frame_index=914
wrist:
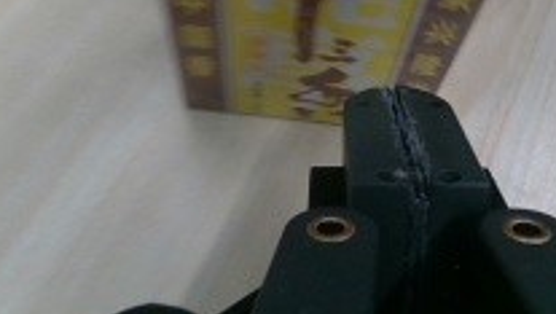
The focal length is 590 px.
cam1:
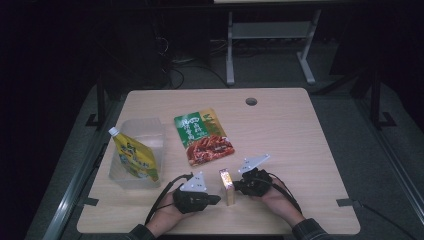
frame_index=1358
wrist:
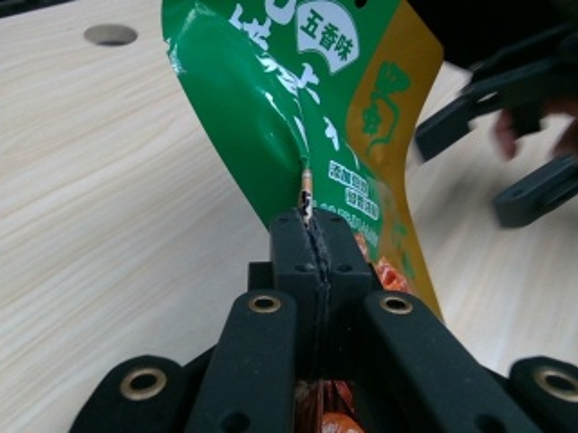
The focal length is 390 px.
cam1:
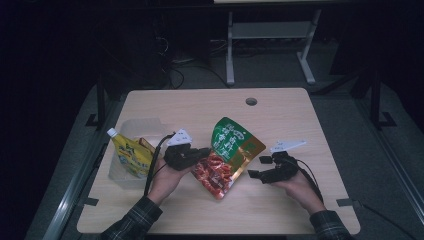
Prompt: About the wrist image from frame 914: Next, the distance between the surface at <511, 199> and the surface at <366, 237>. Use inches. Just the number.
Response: 3.4

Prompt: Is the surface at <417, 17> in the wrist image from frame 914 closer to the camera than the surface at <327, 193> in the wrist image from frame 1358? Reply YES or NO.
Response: YES

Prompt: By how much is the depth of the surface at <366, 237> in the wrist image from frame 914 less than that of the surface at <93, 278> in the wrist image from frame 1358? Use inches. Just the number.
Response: 5.2

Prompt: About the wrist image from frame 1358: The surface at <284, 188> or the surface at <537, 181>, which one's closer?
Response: surface at <284, 188>

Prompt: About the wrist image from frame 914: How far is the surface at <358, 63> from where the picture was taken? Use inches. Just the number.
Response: 4.2

